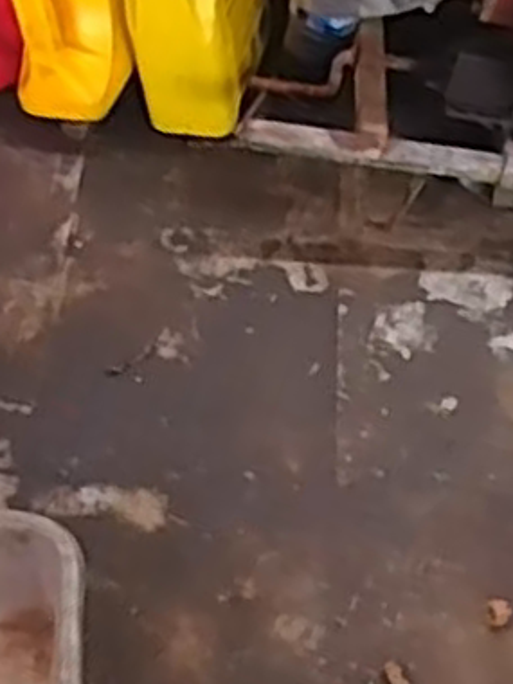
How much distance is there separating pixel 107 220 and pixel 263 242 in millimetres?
157

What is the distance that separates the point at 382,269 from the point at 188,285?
0.188m

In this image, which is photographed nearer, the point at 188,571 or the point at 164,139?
the point at 188,571

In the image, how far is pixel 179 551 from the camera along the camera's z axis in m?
0.918

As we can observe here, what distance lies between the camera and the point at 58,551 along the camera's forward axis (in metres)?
0.784

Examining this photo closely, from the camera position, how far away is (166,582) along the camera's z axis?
0.900 meters

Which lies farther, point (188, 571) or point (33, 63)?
point (33, 63)

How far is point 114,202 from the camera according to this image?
45.61 inches

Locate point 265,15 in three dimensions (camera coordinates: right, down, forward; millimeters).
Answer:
(11, -344, 1242)

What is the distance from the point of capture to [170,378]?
102.3cm

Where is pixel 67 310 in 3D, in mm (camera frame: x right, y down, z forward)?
(-175, -27, 1076)

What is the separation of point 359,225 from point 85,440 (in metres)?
0.344

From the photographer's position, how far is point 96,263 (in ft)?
3.650

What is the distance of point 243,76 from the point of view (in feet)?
3.923

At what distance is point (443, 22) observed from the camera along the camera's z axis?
45.33 inches

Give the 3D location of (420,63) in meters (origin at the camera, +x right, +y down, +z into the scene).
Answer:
(0.169, -0.283, 1.183)

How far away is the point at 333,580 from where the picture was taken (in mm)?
906

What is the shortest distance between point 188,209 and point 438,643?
51.0 cm

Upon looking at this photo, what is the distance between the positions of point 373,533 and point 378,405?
0.128 metres

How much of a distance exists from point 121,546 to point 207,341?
0.225 meters
